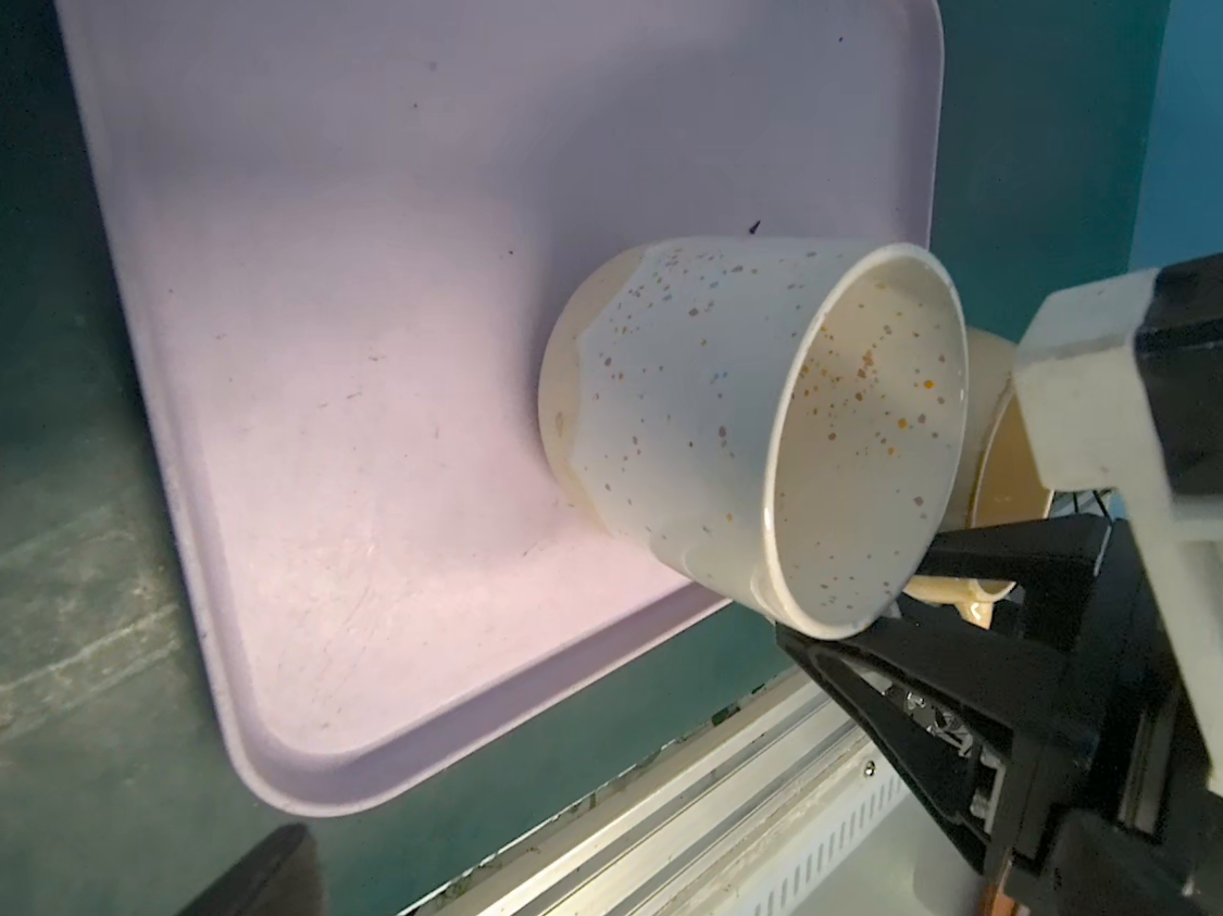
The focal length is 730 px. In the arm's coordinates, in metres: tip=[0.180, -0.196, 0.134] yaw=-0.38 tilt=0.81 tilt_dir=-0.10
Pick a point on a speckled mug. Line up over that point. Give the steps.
Speckled mug: pixel (752, 375)
Spot straight below the gripper: (319, 558)
Error right in the image ≈ 0.068 m
Error up in the image ≈ 0.042 m
Image right, in the arm's axes = (cos(yaw), sin(yaw)) = (cos(-0.38), sin(-0.38)) = (0.929, -0.371)
Image up, in the arm's axes = (-sin(yaw), cos(yaw)) = (0.371, 0.929)
Move = error right × image right + error up × image up = 0.068 × (0.929, -0.371) + 0.042 × (0.371, 0.929) = (0.079, 0.014) m
Goal = tip + move = (0.180, -0.196) + (0.079, 0.014) = (0.259, -0.182) m
Length of the move = √(0.079² + 0.014²) = 0.080 m
Lined up already (within 0.02 m)? 0.080 ≥ 0.02, so no
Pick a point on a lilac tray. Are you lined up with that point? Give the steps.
Lilac tray: pixel (449, 53)
Spot straight below the gripper: (319, 558)
Error right in the image ≈ 0.043 m
Error up in the image ≈ 0.109 m
Image right, in the arm's axes = (cos(yaw), sin(yaw)) = (cos(-0.38), sin(-0.38)) = (0.929, -0.371)
Image up, in the arm's axes = (-sin(yaw), cos(yaw)) = (0.371, 0.929)
Move = error right × image right + error up × image up = 0.043 × (0.929, -0.371) + 0.109 × (0.371, 0.929) = (0.080, 0.085) m
Goal = tip + move = (0.180, -0.196) + (0.080, 0.085) = (0.260, -0.111) m
Length of the move = √(0.080² + 0.085²) = 0.117 m
Lined up (within 0.02 m)? 0.117 ≥ 0.02, so no
